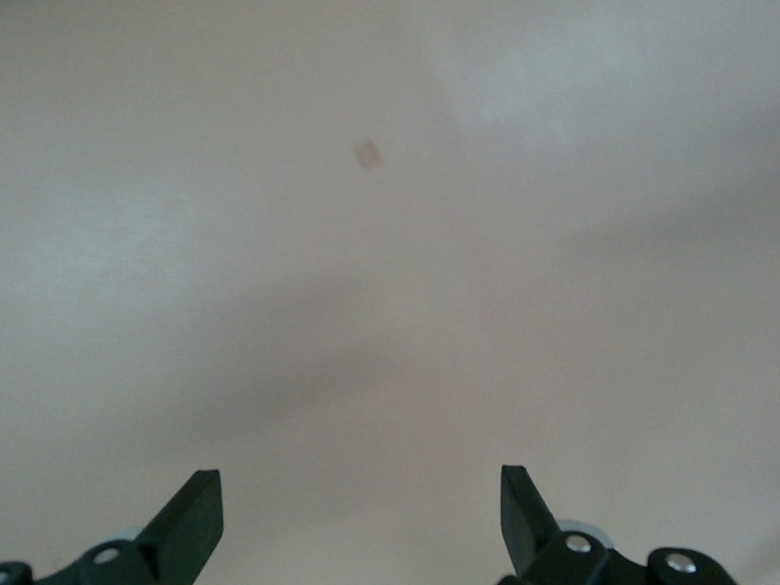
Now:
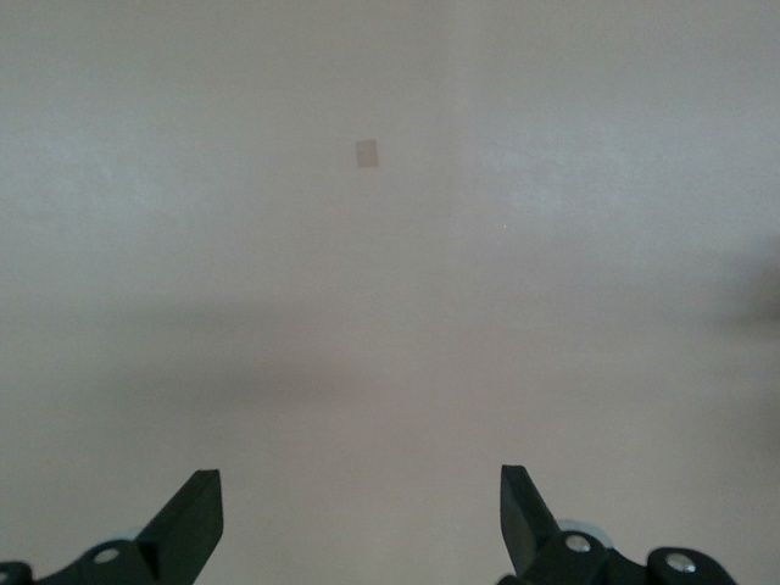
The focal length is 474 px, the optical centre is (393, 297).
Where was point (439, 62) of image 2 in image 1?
[406, 35]
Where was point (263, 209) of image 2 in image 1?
[291, 247]
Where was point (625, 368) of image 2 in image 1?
[702, 268]
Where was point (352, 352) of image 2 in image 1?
[425, 349]
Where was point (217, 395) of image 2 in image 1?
[315, 431]
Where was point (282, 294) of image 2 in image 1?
[338, 320]
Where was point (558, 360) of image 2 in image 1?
[629, 284]
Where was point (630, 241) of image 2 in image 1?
[666, 139]
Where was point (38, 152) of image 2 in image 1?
[71, 275]
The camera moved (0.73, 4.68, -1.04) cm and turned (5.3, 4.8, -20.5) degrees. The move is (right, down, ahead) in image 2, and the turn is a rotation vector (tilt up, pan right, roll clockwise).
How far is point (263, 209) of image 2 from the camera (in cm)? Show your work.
Same point in image 1: (291, 247)
Lens distortion: small
Corrected for the turn = (291, 247) rotated by (-5.3, -4.8, 20.5) degrees = (267, 250)
Shift in y = 250 - 209 = 41 px
Pixels from centre = 250 - 297 = -47 px
Depth = (focal length × move down - pixels from centre × move ahead) / shift = (474 × 4.68 - (-47) × (-1.04)) / 41 = (2218.32 - 48.88) / 41 = 2169.44 / 41 = 52.9 cm
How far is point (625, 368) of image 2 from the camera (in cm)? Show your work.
Same point in image 1: (702, 268)
Lens distortion: small
Corrected for the turn = (702, 268) rotated by (-5.3, -4.8, 20.5) degrees = (635, 410)
Shift in y = 410 - 368 = 42 px
Pixels from centre = 410 - 297 = 113 px
Depth = (focal length × move down - pixels from centre × move ahead) / shift = (474 × 4.68 - 113 × (-1.04)) / 42 = (2218.32 - (-117.52)) / 42 = 2335.84 / 42 = 55.6 cm
